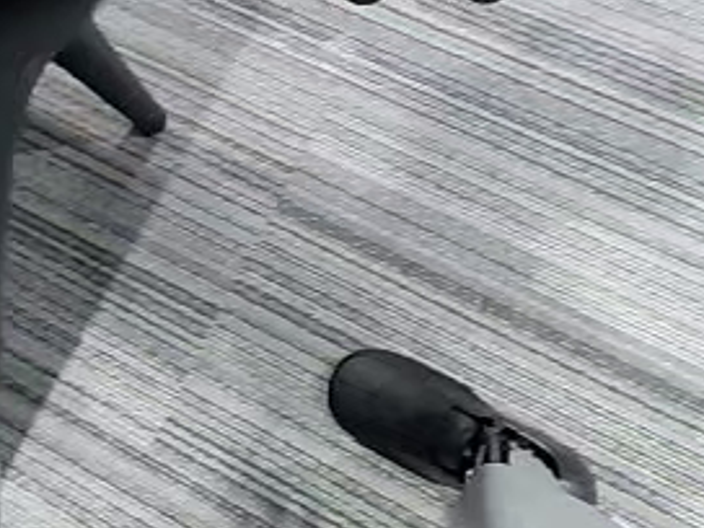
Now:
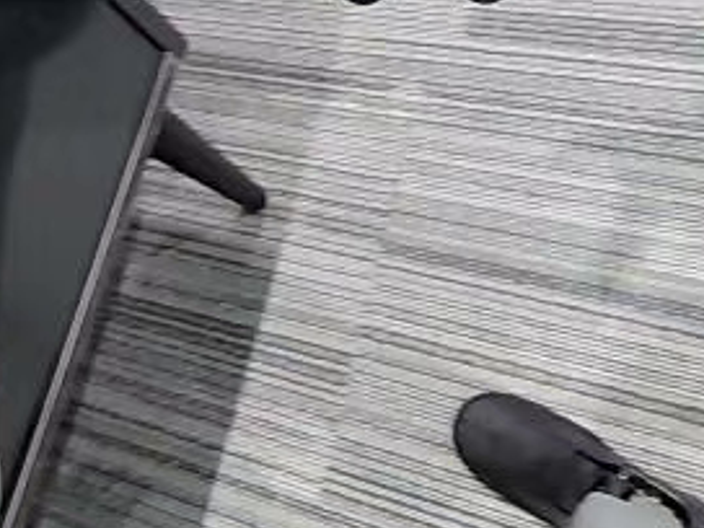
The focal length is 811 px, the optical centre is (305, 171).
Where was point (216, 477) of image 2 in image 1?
[43, 404]
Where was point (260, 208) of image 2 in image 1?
[155, 132]
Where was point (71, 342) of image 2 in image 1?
out of view
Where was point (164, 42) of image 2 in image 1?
out of view
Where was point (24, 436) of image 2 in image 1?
out of view
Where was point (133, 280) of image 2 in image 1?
out of view
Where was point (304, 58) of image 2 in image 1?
out of view
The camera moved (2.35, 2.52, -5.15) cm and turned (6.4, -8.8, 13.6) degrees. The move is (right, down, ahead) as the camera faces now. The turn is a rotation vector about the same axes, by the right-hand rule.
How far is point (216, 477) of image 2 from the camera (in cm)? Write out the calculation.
Same point in image 1: (43, 404)
Lens distortion: small
With the camera's turn undone = (43, 404) rotated by (-6.4, 8.8, -13.6) degrees = (239, 538)
Parallax in y = 538 - 477 = 61 px
Pixels from centre = 538 - 171 = 367 px
Depth = (focal length * move down - pixels from centre * move ahead) / parallax = (811 * 2.52 - 367 * (-5.15)) / 61 = (2043.72 - (-1890.05)) / 61 = 3933.77 / 61 = 64.5 cm
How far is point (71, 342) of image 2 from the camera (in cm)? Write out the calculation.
Same point in image 1: out of view, so can't triangulate
Estimated depth ≈ 45.9 cm
